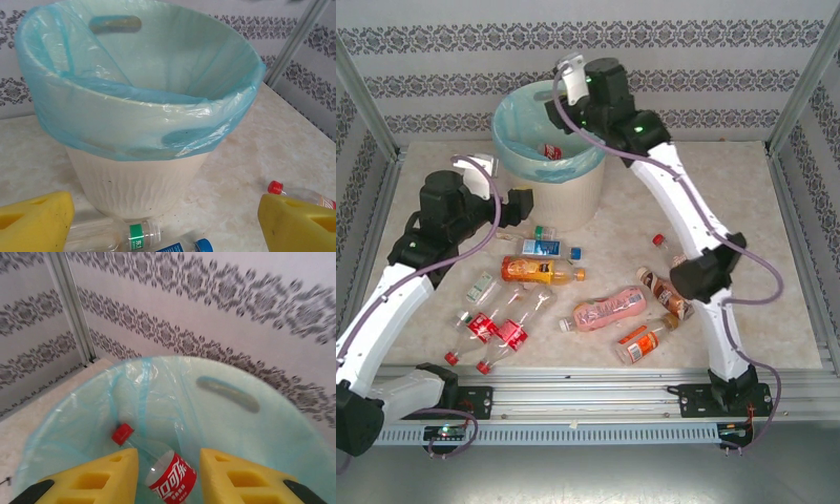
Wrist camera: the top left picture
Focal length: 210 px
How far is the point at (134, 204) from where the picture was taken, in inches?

12.1 inches

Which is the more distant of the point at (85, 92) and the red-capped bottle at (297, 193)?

The red-capped bottle at (297, 193)

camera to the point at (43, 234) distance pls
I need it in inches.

2.9 inches

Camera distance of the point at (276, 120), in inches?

26.0 inches

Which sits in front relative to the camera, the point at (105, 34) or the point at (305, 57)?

The point at (105, 34)

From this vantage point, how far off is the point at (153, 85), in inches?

15.2 inches

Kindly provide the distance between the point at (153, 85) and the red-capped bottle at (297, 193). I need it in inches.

16.4 inches

